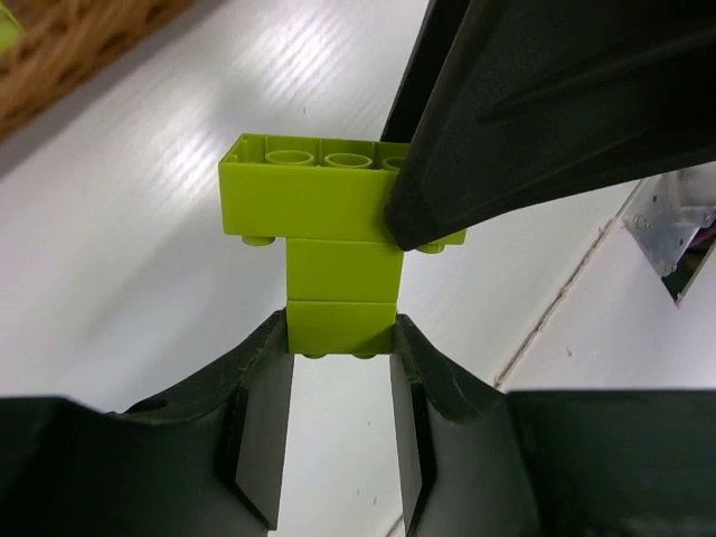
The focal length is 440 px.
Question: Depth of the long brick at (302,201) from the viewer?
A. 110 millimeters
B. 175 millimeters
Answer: A

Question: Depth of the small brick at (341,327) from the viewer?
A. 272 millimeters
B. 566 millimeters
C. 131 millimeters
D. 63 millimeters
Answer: C

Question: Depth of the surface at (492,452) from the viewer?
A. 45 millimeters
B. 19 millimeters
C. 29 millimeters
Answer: A

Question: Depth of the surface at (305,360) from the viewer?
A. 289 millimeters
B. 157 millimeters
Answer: A

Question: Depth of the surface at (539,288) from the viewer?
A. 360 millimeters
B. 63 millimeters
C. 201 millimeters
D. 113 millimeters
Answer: A

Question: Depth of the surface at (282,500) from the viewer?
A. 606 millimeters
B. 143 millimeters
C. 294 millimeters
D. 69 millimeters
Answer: C

